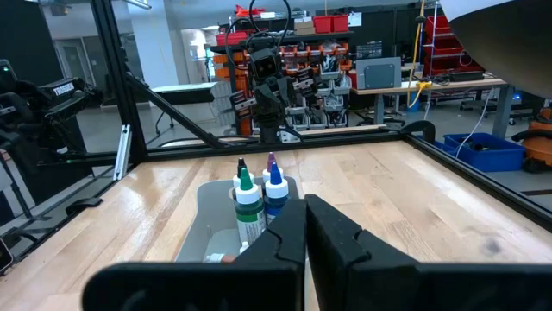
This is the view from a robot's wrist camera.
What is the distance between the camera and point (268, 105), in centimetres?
Around 55.7 cm
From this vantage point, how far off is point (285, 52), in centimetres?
Around 193.7 cm
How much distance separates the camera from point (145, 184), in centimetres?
Around 61.9 cm
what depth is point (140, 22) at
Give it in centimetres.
Around 413.4 cm
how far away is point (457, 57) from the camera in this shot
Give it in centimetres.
Around 350.6 cm
